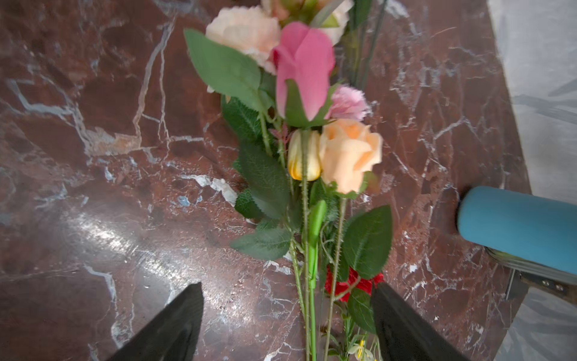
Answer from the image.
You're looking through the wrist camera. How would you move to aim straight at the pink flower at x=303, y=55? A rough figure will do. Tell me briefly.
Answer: That's 10 mm to the right and 95 mm up.
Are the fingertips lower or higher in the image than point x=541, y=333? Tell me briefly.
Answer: In the image, the fingertips appear higher than point x=541, y=333.
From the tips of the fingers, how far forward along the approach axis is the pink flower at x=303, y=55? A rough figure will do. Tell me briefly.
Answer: Estimated 81 mm.
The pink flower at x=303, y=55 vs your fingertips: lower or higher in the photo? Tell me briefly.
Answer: The pink flower at x=303, y=55 is higher in the photo.
